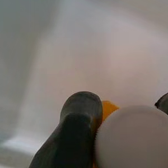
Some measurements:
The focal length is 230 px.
(1) Tell me how much more distant point 28,120 is than point 148,153.
Solution: approximately 0.10 metres
(2) Tell me how much more distant point 106,26 is than the orange juice bottle located at 135,154.
Solution: approximately 0.05 metres
(3) Tell me how much more distant point 91,1 is than point 108,163.
Solution: approximately 0.05 metres
(4) How far from the camera would you say point 109,148 is?
Solution: approximately 0.07 metres
(5) Can you tell how far point 164,120 is from the camera?
Solution: approximately 0.07 metres
(6) How far would I have to move to get from point 106,26 to point 28,120 in a straight line?
Solution: approximately 0.09 metres
(7) Could you tell me how far apart point 164,120 and point 109,148 really are?
Solution: approximately 0.02 metres
